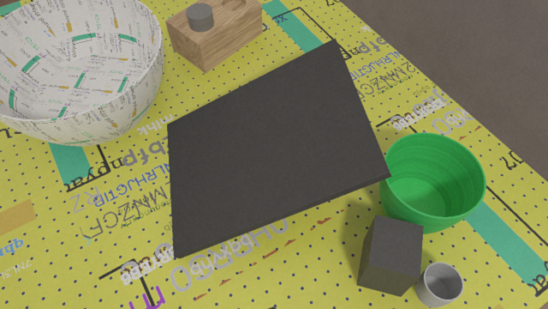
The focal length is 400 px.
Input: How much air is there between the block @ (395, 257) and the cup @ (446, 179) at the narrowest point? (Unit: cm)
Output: 0.5
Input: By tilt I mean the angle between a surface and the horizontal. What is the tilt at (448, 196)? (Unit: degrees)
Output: 71
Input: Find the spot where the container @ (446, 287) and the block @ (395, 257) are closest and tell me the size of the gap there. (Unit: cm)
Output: 1.1
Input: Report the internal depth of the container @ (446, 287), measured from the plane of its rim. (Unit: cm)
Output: 3.5
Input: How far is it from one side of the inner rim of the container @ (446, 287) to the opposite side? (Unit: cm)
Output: 3.4
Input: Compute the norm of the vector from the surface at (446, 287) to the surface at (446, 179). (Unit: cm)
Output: 11.7
